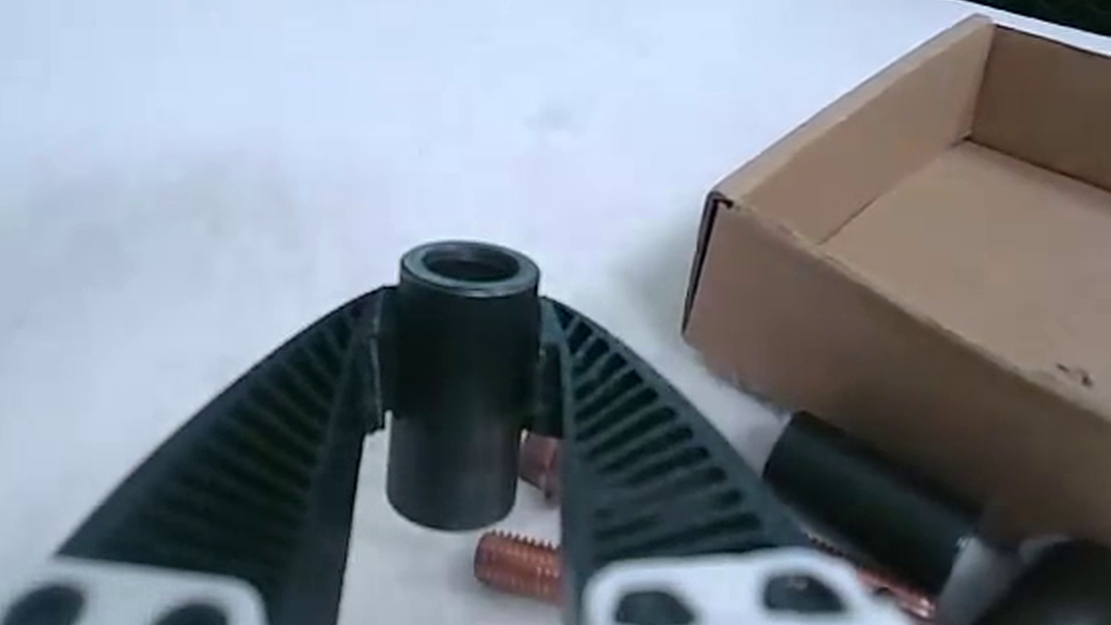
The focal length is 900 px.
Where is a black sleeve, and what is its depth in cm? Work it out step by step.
Position in the image: (464, 377)
Edge pixels: (444, 530), (469, 241)
Size in pixels = √((469 - 444)² + (530 - 241)²) = 290 px
Physical size ≈ 4.2 cm
Distance from the camera = focal length × physical size / size in pixels = 900 × 4.2 / 290 = 13.0 cm
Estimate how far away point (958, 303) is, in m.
0.237
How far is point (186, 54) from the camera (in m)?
0.371
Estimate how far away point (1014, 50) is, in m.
0.285
